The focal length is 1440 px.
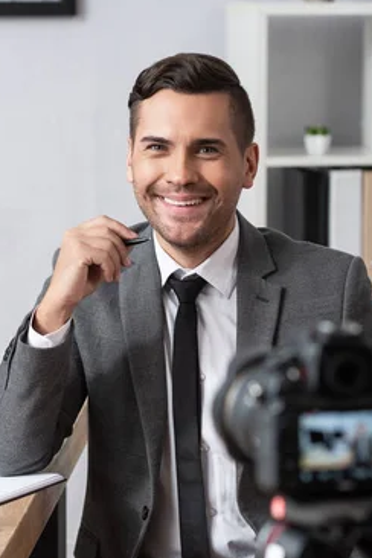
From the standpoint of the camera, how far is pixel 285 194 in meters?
3.77

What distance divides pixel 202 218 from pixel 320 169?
1638mm

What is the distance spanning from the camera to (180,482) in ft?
6.41

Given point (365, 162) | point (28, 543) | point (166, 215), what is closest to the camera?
point (28, 543)

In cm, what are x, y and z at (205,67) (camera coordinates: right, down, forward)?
(3, -29, 200)

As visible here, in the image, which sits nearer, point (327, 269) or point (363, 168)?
point (327, 269)

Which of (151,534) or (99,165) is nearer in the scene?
(151,534)

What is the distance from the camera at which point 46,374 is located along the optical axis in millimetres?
1883

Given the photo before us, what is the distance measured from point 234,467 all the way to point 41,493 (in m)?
0.28

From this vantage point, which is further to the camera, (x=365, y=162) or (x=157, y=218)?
(x=365, y=162)

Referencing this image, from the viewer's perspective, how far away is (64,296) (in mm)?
1884

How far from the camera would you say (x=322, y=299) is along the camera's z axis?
2.01 meters

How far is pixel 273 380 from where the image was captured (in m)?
0.94

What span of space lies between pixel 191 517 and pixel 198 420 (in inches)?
5.3

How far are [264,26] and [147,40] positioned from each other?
16.3 inches

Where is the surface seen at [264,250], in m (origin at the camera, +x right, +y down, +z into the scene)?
(0.11, -0.04, 2.06)

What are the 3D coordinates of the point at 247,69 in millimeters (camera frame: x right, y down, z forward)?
(151, -513, 3547)

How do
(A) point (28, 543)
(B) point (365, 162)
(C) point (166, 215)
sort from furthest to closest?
(B) point (365, 162) > (C) point (166, 215) > (A) point (28, 543)

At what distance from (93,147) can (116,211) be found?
18cm

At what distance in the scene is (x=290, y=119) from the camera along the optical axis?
3.85 metres

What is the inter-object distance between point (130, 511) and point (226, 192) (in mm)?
460

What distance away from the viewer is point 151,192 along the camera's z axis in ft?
6.58

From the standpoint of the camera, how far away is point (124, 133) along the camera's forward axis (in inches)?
149
